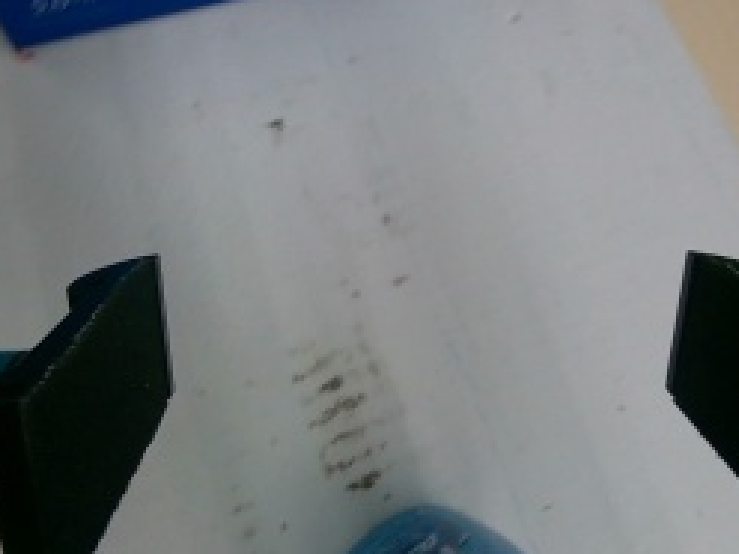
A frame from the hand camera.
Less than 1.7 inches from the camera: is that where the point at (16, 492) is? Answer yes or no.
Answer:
No.
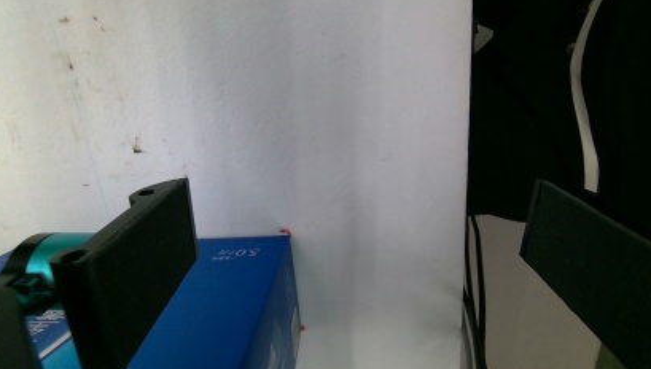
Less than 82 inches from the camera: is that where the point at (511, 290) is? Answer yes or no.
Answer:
Yes.
